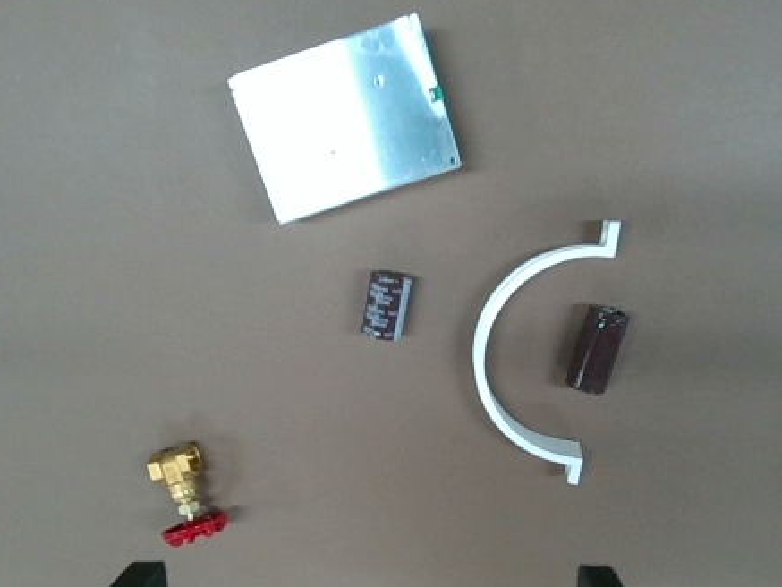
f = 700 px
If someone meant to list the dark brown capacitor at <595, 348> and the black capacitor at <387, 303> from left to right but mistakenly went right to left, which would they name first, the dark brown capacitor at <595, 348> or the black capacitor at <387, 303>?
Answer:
the dark brown capacitor
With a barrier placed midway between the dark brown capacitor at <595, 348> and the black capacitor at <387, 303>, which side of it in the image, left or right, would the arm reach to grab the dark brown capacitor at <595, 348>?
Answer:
right
